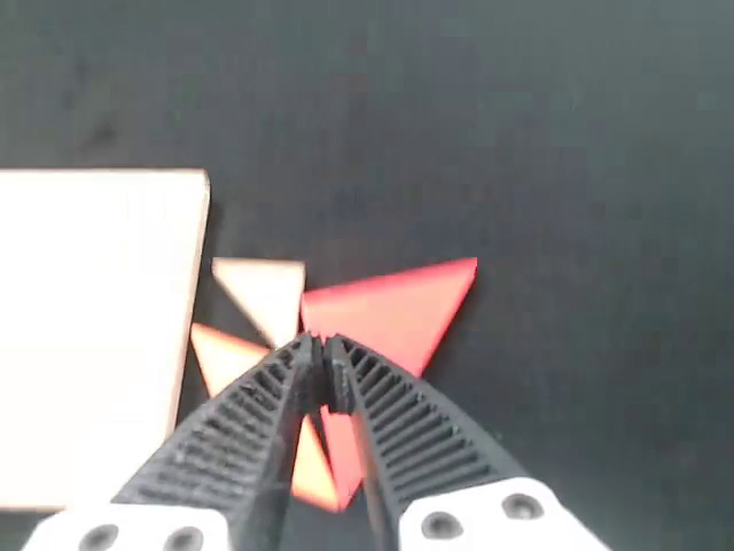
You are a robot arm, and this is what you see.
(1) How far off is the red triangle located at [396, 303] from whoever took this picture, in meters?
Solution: Approx. 0.191 meters.
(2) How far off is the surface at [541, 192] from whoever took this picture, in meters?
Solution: Approx. 0.221 meters.
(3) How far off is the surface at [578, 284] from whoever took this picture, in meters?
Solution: Approx. 0.201 meters.
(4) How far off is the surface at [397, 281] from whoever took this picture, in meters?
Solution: Approx. 0.196 meters.
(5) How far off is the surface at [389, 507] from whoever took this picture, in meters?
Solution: Approx. 0.080 meters.
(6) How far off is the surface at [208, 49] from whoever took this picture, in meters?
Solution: Approx. 0.252 meters.
